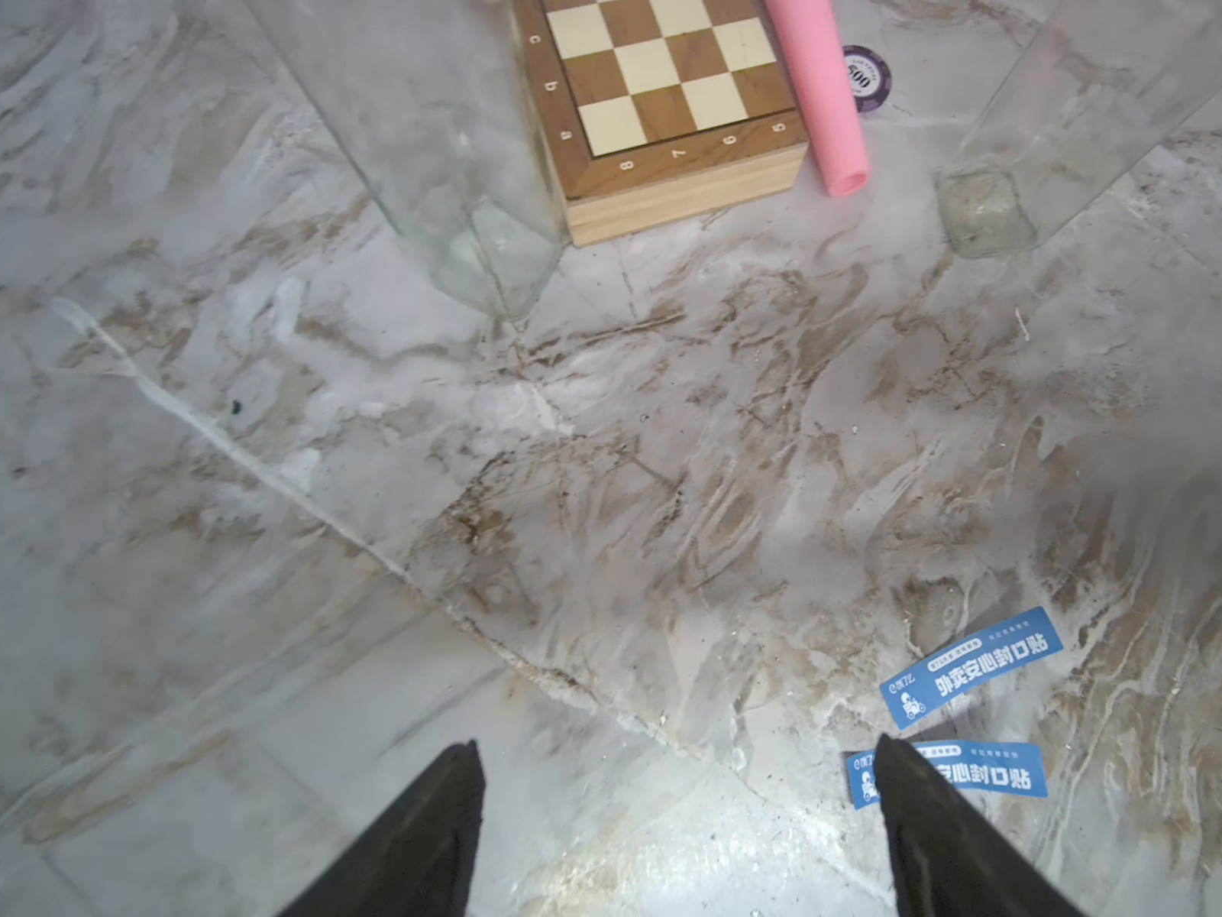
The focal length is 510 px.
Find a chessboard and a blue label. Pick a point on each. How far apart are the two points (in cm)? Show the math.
Chessboard: at (661, 87), depth ≈ 24.2 cm
Blue label: at (1017, 641), depth ≈ 22.8 cm
Difference in the image plane ≈ 28.8 cm
Depth difference = 24.2 − 22.8 = 1.4 cm
Straight-line distance = √(difference in the image plane² + depth difference²) = √(28.8² + 1.4²) = 28.8 cm
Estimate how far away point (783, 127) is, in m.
0.245
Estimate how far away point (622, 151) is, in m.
0.234
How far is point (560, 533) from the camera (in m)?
0.230
